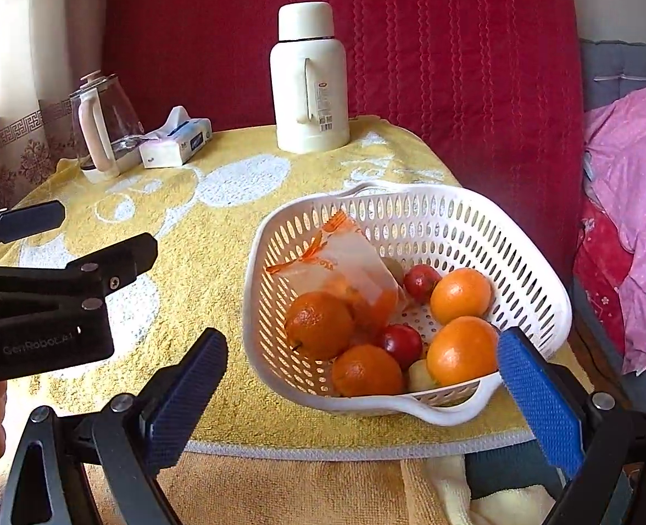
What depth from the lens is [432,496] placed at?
0.408ft

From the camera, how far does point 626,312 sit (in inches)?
27.49

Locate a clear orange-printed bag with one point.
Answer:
[349, 269]

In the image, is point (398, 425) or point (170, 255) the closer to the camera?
point (398, 425)

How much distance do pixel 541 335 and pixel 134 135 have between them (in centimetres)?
70.9

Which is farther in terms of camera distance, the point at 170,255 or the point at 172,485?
the point at 170,255

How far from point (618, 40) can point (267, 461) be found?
73.49 inches

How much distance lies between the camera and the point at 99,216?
16.75 inches

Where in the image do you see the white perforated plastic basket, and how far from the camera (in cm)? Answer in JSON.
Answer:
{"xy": [473, 228], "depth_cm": 23.4}

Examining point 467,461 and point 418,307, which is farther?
point 418,307

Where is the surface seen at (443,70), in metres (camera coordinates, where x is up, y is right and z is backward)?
(0.592, 0.361, -0.873)

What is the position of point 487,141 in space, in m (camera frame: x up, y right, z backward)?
(0.382, 0.518, -0.930)

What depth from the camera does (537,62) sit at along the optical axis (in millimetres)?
803

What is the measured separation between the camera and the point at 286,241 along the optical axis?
0.761 ft

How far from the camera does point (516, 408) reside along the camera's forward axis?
0.558ft

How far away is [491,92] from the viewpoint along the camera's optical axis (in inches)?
34.29

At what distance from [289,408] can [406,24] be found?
1.076 m

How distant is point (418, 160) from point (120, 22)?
4.151 feet

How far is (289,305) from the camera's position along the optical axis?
0.668ft
